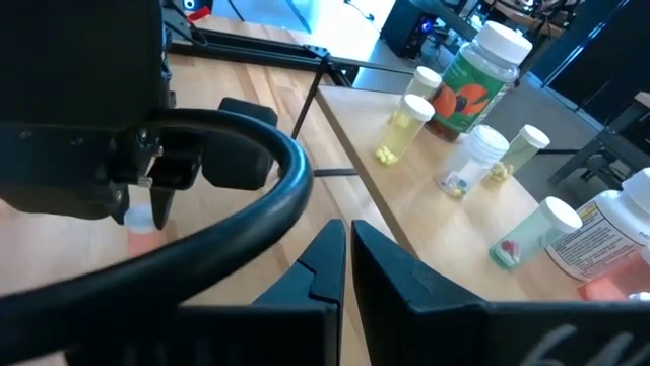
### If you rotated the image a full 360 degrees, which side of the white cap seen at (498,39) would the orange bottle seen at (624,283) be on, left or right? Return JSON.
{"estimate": "right"}

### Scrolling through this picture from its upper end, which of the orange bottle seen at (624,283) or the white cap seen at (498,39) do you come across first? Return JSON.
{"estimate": "the white cap"}

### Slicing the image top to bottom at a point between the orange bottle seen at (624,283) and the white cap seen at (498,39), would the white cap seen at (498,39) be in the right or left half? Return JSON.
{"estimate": "left"}

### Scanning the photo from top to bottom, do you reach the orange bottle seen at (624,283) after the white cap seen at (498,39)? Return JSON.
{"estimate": "yes"}

